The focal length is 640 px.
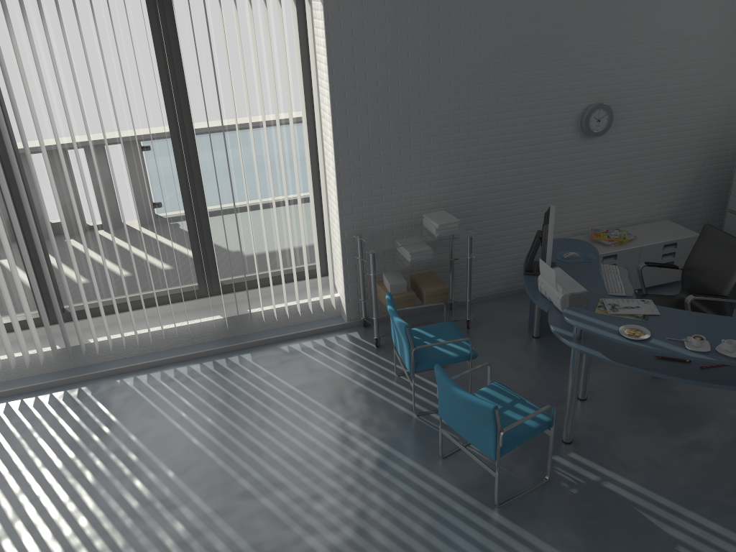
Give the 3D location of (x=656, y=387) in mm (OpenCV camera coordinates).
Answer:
(2019, 777, 4460)

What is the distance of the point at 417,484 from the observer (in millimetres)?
3730

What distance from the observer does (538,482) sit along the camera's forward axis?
368 cm

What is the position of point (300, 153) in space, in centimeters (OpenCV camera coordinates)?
(-57, -103, 534)

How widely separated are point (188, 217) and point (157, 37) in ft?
4.52

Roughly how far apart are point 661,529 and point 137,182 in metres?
4.29

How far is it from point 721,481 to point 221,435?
120 inches

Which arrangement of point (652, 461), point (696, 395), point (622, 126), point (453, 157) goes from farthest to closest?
point (622, 126)
point (453, 157)
point (696, 395)
point (652, 461)

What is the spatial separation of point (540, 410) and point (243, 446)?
190cm

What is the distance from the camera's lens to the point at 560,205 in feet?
18.5

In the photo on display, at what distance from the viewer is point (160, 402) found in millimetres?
4591

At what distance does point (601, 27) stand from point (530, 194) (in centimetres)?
142

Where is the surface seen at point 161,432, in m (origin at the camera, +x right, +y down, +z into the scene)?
(-1.39, 1.05, 4.29)

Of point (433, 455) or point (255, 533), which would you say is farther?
point (433, 455)

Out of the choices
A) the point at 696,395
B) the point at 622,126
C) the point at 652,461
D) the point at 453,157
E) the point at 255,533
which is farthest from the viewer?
the point at 622,126

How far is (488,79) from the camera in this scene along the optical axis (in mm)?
4952

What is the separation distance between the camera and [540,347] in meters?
5.00

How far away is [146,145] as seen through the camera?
495cm

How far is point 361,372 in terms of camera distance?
481 centimetres

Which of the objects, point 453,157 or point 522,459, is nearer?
point 522,459

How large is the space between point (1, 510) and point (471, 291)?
11.6 ft

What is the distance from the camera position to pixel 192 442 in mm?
4179

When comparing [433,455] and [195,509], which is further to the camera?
[433,455]
